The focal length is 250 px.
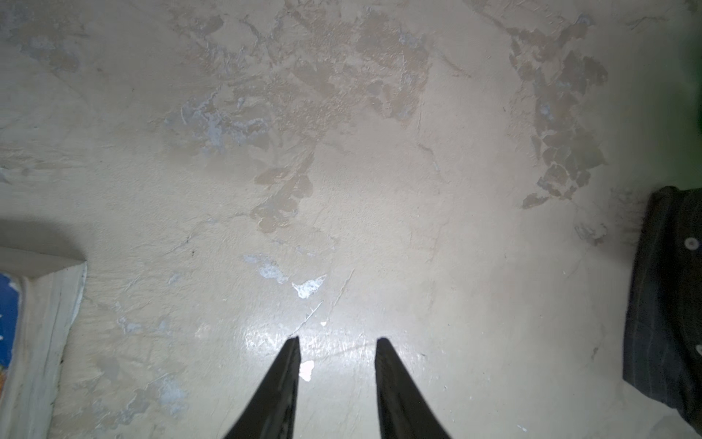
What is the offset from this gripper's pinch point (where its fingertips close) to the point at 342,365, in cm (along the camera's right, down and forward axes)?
(0.5, 8.2, 13.4)

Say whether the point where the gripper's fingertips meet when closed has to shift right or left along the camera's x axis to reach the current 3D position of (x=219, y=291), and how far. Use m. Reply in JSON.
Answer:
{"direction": "left", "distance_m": 0.098}

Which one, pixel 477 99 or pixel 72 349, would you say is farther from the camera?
pixel 477 99

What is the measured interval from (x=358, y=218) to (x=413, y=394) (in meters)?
0.164

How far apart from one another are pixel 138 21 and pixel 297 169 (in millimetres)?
157

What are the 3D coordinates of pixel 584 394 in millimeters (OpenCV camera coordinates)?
(287, 198, 284)

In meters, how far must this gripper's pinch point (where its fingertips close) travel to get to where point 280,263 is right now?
0.130

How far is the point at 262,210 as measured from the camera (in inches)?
8.22

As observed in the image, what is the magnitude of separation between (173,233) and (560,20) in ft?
1.390

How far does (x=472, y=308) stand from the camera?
25.1 centimetres

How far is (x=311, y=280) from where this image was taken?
8.63 inches

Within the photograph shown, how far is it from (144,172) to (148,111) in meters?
0.044

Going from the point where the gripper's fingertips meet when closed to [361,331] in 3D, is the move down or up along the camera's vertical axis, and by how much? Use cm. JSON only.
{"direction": "down", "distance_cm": 5.4}

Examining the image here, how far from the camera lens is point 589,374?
0.933 ft

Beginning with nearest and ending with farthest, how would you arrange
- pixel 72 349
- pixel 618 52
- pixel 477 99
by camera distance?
pixel 72 349
pixel 477 99
pixel 618 52

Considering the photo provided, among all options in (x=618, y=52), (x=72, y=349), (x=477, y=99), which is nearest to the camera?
(x=72, y=349)

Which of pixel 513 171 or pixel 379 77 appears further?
pixel 513 171

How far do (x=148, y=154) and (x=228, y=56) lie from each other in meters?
0.096

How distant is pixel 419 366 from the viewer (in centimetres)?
24.3

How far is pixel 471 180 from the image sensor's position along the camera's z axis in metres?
0.245

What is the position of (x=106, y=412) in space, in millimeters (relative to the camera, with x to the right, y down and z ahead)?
(-183, 149, 194)

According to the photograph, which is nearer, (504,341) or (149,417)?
(149,417)

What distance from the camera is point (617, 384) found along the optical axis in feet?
0.963

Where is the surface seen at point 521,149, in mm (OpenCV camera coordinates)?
(191, -61, 254)

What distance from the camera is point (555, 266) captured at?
26.9 centimetres

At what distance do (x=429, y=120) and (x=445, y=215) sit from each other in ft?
0.285

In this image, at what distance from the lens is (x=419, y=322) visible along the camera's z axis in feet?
0.790
